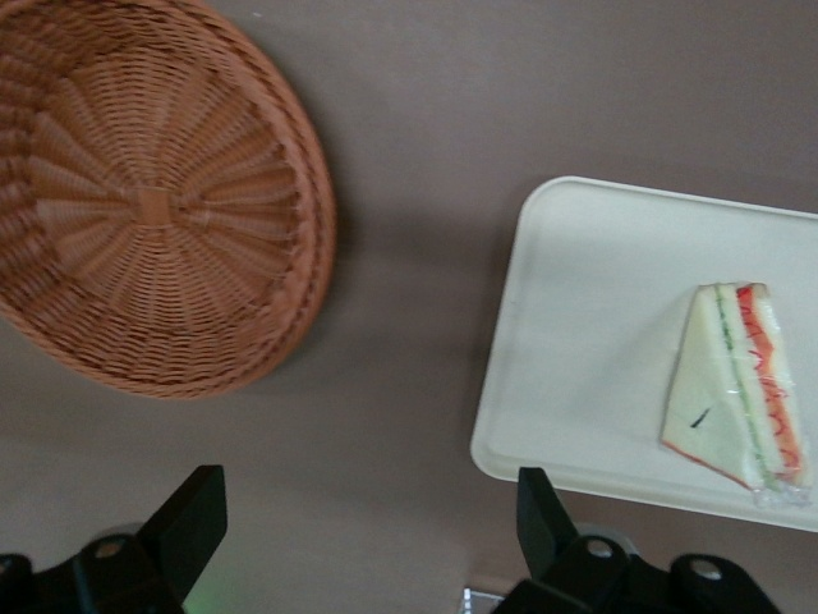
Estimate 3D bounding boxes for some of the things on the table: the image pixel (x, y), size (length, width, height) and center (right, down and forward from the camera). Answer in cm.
- clear plastic object: [733, 411], [14.1, 7.0, 7.3], [24.3, 6.1, 36.2] cm

